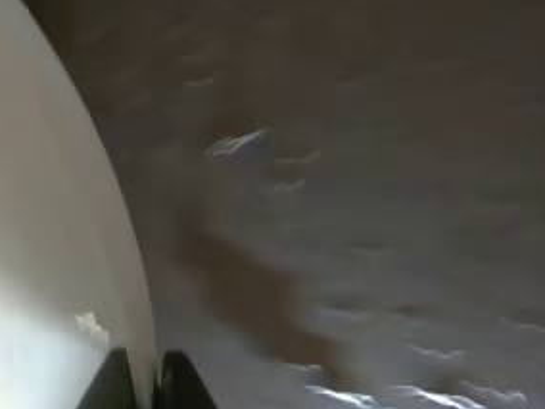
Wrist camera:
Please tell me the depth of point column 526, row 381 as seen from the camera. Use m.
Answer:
0.223 m.
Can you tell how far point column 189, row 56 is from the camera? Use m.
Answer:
0.184 m.
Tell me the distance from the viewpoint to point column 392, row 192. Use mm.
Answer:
203 mm.
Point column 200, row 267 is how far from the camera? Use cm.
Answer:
20.0 cm.
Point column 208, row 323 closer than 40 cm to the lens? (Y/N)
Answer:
Y.
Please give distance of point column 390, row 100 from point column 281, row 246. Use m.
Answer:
0.056 m.
